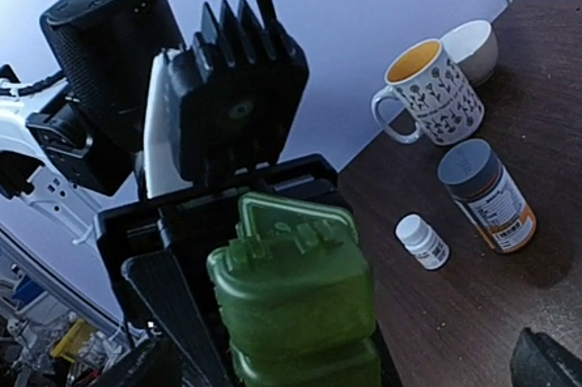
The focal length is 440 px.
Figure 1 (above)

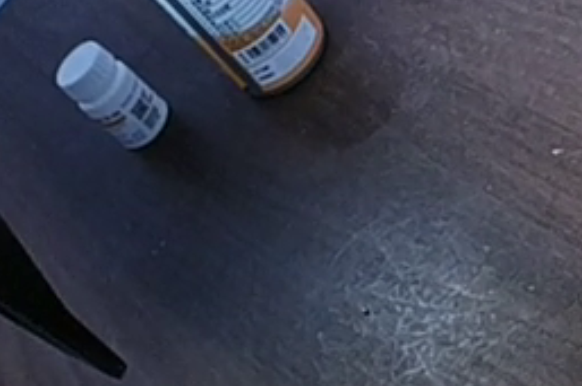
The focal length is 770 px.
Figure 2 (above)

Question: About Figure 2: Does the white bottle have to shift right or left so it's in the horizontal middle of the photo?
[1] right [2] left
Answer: [1] right

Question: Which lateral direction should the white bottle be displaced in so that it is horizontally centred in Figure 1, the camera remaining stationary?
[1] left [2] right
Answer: [1] left

